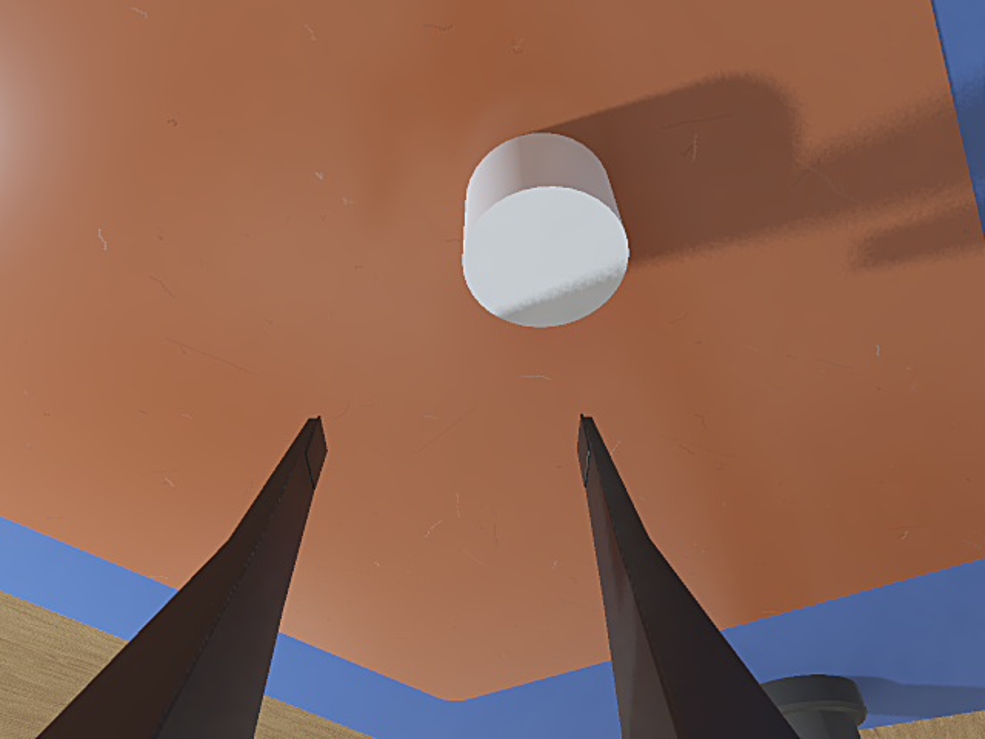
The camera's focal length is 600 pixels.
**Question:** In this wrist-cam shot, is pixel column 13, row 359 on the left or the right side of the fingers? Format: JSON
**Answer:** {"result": "left"}

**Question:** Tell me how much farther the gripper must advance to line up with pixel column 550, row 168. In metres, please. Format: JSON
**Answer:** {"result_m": 0.023}

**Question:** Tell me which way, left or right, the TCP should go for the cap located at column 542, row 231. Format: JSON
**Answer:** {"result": "right"}

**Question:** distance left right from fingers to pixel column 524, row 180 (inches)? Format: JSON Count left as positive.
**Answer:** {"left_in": -0.8}

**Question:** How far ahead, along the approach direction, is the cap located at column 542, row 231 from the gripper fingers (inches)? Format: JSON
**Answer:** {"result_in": 0.6}

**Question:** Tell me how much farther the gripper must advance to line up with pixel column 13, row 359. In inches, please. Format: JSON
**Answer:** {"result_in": 2.4}

